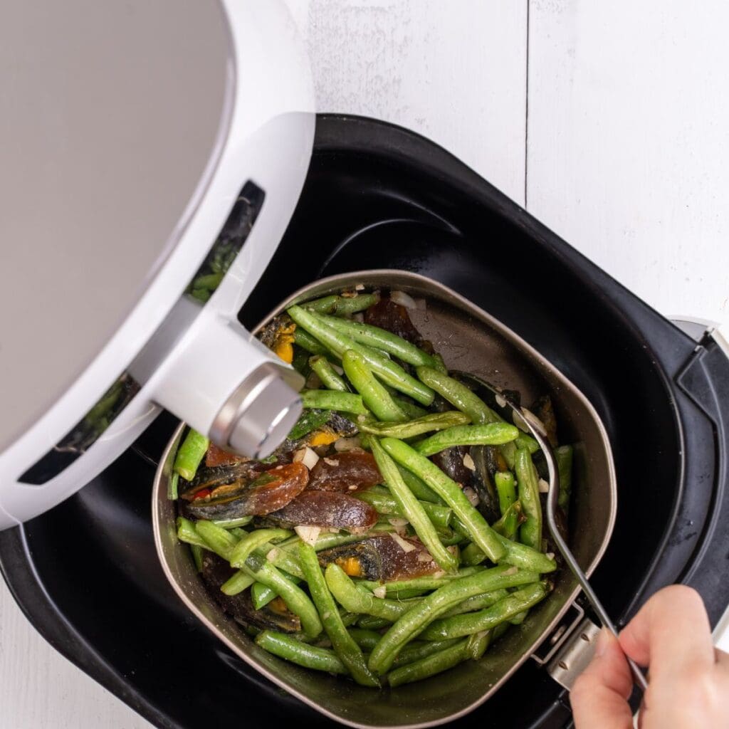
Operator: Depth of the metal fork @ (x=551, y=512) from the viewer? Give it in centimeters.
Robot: 48.1 cm
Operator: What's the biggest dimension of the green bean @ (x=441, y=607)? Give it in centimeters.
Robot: 7.9 cm
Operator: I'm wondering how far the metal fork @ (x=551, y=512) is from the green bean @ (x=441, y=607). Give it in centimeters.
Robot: 6.2 cm
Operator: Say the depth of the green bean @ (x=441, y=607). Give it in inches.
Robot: 18.9 in
